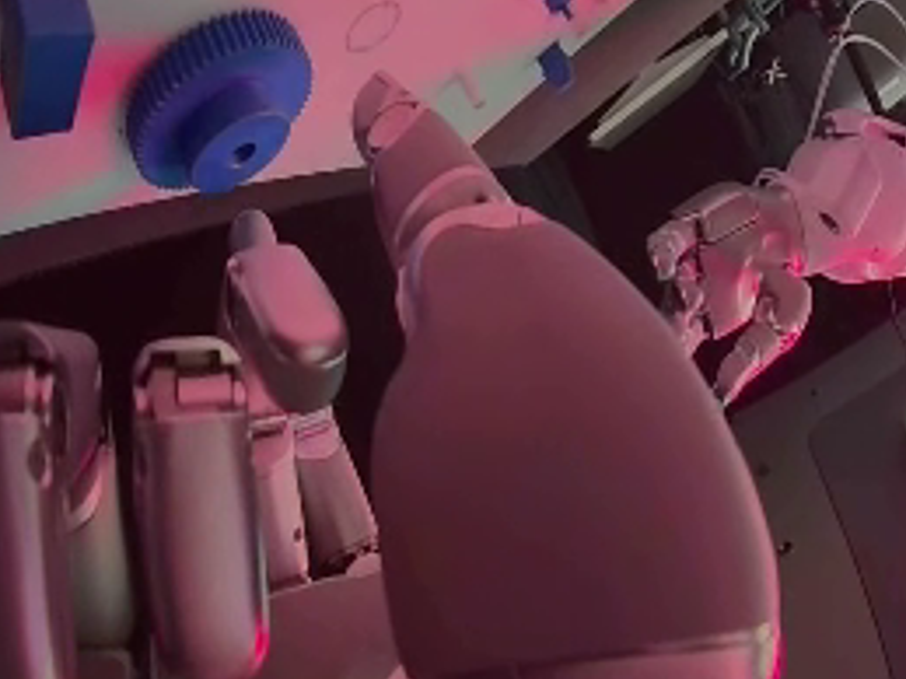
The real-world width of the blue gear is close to 56 mm.
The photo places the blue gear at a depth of 121 mm.
